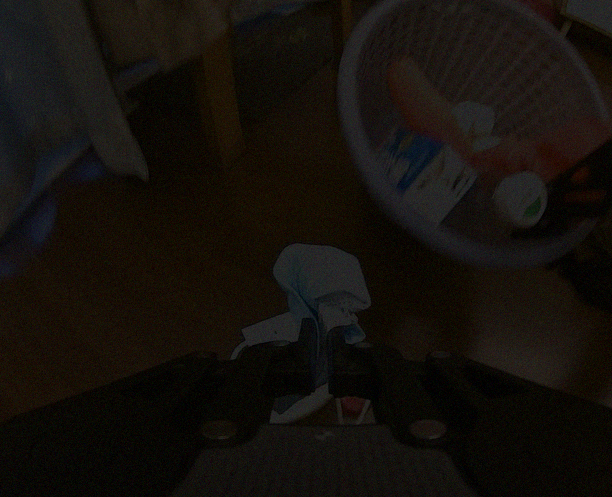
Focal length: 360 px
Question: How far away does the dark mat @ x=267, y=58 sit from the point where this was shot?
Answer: The distance between the camera and the dark mat @ x=267, y=58 comes out to 74 centimeters.

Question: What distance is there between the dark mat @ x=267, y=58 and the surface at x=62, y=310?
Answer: The distance separating the dark mat @ x=267, y=58 and the surface at x=62, y=310 is roughly 68 centimeters.

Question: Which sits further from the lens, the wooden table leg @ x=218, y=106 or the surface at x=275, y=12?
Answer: Between the surface at x=275, y=12 and the wooden table leg @ x=218, y=106, the greater distance from the camera belongs to the surface at x=275, y=12.

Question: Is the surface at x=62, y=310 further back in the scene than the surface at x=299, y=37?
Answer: nope

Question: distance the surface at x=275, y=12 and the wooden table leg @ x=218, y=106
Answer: The wooden table leg @ x=218, y=106 lies at a distance from the surface at x=275, y=12 of about 77 centimeters.

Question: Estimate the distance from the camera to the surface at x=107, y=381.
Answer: The distance from the camera to the surface at x=107, y=381 is 33 centimeters.

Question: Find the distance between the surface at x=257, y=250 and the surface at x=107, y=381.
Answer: The direct distance between the surface at x=257, y=250 and the surface at x=107, y=381 works out to 24 centimeters.

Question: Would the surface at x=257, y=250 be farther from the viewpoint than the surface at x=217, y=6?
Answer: yep

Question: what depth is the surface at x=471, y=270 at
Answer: From where the picture was taken, the surface at x=471, y=270 is about 38 centimeters away.

